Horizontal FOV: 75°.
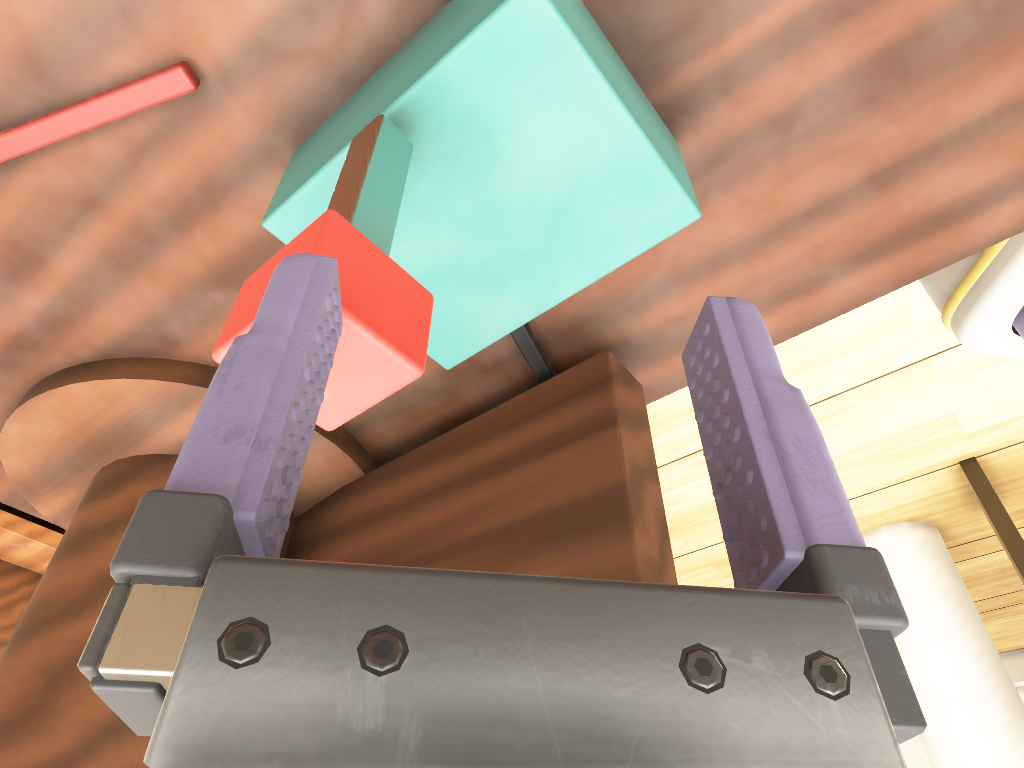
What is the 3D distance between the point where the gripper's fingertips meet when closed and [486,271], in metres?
0.158

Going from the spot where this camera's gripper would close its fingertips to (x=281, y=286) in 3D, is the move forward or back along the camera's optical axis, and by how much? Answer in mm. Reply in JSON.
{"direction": "back", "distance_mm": 17}

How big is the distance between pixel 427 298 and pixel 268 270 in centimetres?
3.9

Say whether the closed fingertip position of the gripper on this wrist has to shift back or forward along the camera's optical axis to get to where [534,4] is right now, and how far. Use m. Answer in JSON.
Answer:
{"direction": "forward", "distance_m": 0.077}

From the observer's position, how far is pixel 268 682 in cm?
6.0

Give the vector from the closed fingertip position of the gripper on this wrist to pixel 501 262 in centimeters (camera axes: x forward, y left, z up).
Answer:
(15.0, 0.6, 3.6)

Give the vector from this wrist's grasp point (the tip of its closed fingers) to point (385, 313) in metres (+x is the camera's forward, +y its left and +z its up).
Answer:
(0.025, 0.031, 0.002)

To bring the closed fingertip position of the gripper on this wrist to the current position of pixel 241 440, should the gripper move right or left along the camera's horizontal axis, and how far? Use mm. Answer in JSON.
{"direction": "left", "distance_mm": 38}

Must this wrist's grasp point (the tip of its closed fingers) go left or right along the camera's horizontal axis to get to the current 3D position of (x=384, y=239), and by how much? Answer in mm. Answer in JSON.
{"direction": "left", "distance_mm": 38}

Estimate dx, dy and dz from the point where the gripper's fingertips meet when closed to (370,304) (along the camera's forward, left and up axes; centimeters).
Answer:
(2.2, 3.4, 0.3)

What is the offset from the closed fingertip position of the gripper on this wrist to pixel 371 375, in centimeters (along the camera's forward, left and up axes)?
(2.7, 3.5, -1.3)

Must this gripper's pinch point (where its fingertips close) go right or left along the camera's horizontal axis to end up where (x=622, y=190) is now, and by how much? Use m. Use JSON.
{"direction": "right", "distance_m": 0.041}

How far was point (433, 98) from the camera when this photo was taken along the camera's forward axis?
229 mm

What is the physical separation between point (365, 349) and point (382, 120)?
10.5 cm

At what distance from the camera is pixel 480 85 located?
0.225 meters

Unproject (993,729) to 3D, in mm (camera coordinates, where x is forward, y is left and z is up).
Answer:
(1617, -1172, -841)

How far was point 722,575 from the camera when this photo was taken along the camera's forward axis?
226.2cm

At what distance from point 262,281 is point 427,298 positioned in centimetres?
4.0

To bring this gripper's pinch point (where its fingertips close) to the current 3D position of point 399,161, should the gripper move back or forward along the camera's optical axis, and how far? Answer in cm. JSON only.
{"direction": "forward", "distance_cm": 8.6}

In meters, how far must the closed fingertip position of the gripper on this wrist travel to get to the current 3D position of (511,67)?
0.129
